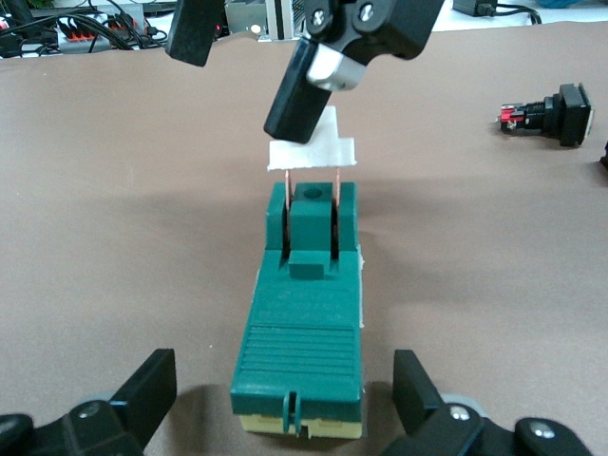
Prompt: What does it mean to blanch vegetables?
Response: Boil briefly, then cool in ice water

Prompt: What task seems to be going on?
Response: Robotic handling of an electrical switch

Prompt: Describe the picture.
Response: A green knife-type switch with copper prongs and a white piece at its top sits on a brown surface, with black gripper parts around it and a small black component with a red part to the right.

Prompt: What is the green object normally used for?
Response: Switching an electrical circuit on and off

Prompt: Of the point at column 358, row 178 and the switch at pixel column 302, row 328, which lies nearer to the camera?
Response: The switch at pixel column 302, row 328 is in front.

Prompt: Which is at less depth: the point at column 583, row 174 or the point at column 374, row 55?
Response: That would be the point at column 374, row 55.

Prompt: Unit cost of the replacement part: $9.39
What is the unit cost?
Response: $9.39

